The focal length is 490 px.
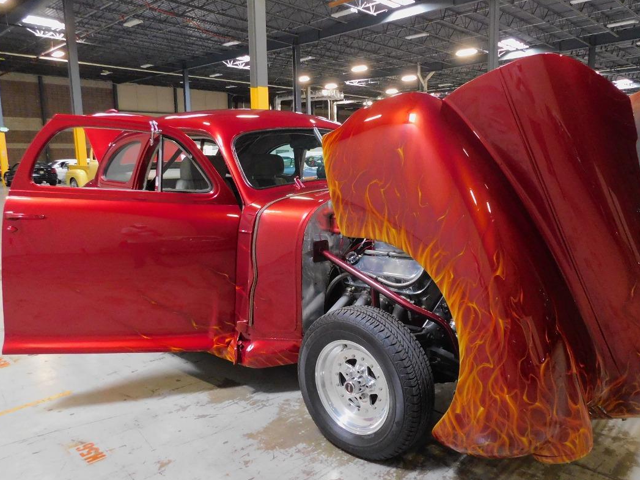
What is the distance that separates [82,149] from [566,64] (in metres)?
18.8

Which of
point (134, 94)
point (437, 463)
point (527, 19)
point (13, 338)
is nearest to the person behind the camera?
point (437, 463)

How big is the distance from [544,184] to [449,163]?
0.35 metres

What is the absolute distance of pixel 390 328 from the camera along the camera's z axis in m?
2.10

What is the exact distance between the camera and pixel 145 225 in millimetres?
2710

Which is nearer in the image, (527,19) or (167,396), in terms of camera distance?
(167,396)

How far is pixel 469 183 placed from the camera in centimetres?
180

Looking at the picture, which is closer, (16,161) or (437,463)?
(437,463)

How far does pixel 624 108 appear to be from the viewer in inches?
70.4

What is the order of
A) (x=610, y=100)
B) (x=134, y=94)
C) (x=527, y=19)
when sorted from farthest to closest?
(x=134, y=94) → (x=527, y=19) → (x=610, y=100)

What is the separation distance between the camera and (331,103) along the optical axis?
107 ft

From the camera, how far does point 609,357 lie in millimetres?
1872

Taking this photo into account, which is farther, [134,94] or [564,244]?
[134,94]

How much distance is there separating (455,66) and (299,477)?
96.4 feet

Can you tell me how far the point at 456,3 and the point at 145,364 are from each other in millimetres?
15368

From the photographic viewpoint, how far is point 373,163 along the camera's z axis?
2.02 meters

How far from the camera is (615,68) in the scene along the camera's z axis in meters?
29.0

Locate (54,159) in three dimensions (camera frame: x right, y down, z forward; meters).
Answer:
(-16.92, -5.12, 32.23)

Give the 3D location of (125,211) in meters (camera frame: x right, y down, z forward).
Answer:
(-1.06, -0.15, 2.73)

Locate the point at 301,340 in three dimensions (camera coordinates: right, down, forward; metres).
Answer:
(-0.10, 0.56, 2.70)

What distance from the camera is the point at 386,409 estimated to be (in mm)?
2177

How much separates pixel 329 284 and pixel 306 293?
0.50 ft

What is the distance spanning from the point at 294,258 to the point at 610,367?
4.96ft
